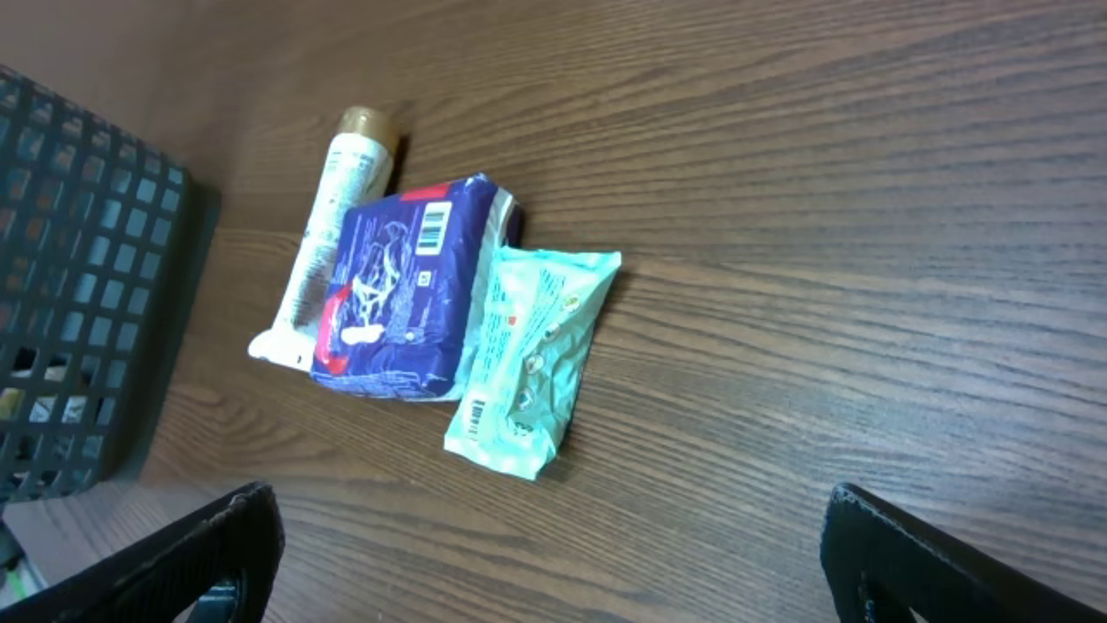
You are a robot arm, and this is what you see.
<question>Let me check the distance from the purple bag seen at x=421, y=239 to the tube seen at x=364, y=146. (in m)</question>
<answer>Roughly 0.123 m</answer>
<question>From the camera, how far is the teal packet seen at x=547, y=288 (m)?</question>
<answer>Roughly 0.305 m</answer>
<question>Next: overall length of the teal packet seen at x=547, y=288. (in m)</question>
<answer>Roughly 0.122 m</answer>
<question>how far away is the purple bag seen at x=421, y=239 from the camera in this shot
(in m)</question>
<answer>Roughly 0.328 m</answer>
